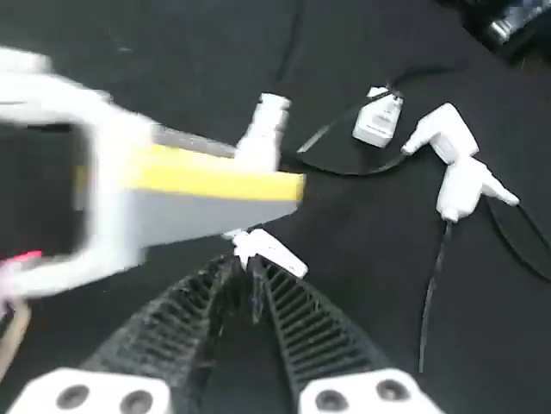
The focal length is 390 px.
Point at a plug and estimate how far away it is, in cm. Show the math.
Location: (442, 128)
Edges: (422, 118), (450, 163)
Span in the image = sqrt((450 - 422)^2 + (163 - 118)^2) = 53 px
Real span: about 4.7 cm
Depth = focal length * real span / span in the image = 390 * 4.7 / 53 = 34.6 cm
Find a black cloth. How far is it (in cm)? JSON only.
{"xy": [190, 64], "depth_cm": 34.4}
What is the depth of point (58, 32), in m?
0.332
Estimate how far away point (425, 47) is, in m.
0.397
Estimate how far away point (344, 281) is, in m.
0.308
